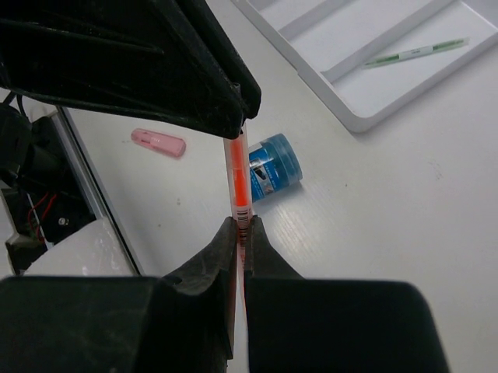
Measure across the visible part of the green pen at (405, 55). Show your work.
Real span ≈ 14.8 cm
Endpoints: (363, 65), (467, 41)
Apparent span = √((467 - 363)² + (65 - 41)²) = 107 px
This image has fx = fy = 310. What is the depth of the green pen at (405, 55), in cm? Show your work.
Distance = focal length × real span / apparent span = 310 × 14.8 / 107 = 42.9 cm
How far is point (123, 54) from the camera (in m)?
0.103
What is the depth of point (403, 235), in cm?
36.4
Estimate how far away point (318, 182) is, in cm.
39.7
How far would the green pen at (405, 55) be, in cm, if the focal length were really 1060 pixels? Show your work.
Distance = focal length × real span / apparent span = 1060 × 14.8 / 107 = 146.6 cm
